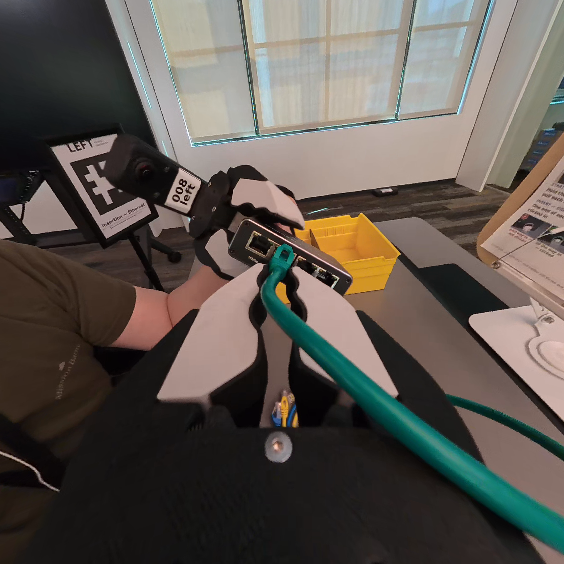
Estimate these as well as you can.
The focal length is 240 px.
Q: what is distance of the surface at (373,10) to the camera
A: 2.11 m.
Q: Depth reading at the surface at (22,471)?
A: 0.26 m.
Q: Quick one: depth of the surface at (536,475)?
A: 0.28 m.
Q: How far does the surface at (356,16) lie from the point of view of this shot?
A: 2.12 m.
